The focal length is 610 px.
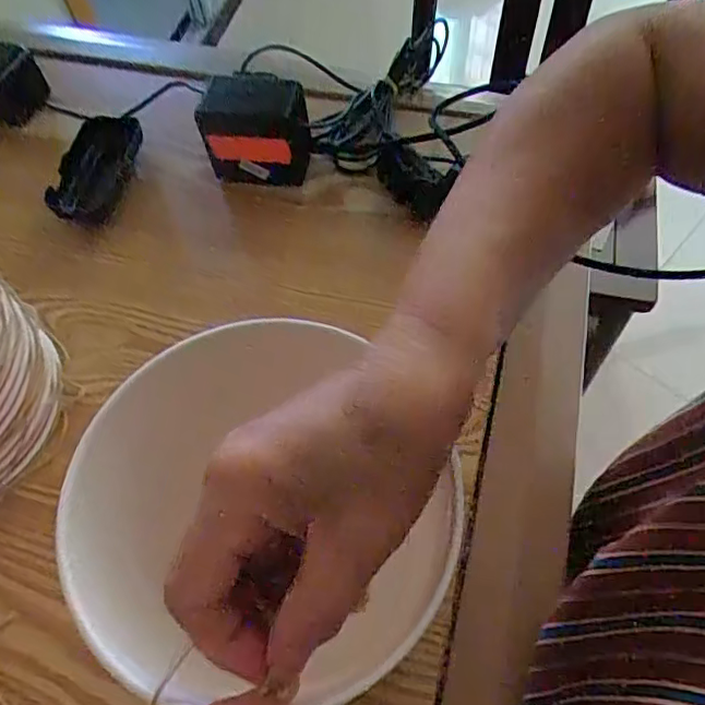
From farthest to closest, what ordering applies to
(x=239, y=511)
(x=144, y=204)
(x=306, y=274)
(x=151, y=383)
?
(x=144, y=204), (x=306, y=274), (x=151, y=383), (x=239, y=511)

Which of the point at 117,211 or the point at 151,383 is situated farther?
the point at 117,211

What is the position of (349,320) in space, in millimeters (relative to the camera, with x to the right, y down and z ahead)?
(-2, -24, 457)

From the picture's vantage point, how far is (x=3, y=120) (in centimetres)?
56.5

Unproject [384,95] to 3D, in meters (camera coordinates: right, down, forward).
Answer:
(0.029, -0.234, 0.553)

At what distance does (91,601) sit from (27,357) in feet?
0.69

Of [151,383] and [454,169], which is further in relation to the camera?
[454,169]

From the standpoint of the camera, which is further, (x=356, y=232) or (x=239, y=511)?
(x=356, y=232)

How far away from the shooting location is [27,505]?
390 millimetres

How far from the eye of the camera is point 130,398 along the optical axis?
0.875ft

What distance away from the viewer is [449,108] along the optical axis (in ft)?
1.79

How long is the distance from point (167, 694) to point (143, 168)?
45.0 centimetres

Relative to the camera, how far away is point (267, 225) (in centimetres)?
49.8

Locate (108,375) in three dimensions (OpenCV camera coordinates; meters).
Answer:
(-0.174, 0.017, 0.434)

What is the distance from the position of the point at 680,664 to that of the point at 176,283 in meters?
0.40

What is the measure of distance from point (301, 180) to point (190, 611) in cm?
38.6

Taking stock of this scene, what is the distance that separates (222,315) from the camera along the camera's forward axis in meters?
0.46

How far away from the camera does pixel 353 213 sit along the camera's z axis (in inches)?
19.57

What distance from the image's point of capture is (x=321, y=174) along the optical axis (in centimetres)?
51.0

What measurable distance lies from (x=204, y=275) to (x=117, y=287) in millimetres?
69

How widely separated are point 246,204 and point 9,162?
0.24 meters

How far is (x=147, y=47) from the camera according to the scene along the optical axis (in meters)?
0.68

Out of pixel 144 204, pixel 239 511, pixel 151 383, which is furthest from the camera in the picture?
pixel 144 204
